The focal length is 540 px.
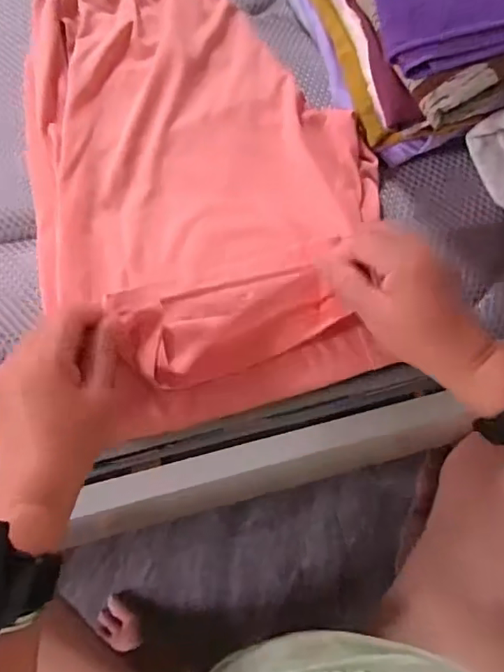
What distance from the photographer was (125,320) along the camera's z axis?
363 millimetres

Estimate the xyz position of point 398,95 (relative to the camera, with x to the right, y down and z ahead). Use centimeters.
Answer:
(10.6, -17.4, 38.3)

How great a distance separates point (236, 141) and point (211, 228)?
84mm

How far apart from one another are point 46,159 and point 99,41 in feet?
0.430

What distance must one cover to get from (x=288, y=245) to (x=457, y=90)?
15.7 cm

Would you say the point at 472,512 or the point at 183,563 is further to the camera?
the point at 183,563

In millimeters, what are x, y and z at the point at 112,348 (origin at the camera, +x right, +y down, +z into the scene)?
(-92, 8, 358)

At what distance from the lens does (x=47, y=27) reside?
1.627 ft

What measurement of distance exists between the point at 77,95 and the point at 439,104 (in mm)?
301

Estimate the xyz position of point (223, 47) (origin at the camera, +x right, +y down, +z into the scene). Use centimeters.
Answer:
(-2.5, -26.4, 48.5)

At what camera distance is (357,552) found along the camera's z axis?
31.69 inches

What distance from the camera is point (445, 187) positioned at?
438mm

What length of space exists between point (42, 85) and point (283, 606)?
0.738 m

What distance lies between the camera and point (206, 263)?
1.365ft

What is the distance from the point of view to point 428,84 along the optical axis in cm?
36.5

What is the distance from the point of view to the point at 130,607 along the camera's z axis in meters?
0.778

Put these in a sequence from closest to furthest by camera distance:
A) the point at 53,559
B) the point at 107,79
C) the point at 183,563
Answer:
the point at 53,559
the point at 107,79
the point at 183,563

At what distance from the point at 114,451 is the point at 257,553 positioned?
0.506 metres

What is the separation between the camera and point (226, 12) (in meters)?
0.502

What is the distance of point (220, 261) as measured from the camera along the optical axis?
41.6 cm

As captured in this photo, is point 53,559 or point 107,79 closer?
point 53,559

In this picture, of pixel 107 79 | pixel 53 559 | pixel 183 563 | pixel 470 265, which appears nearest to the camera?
pixel 53 559

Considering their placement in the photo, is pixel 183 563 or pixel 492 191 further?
pixel 183 563
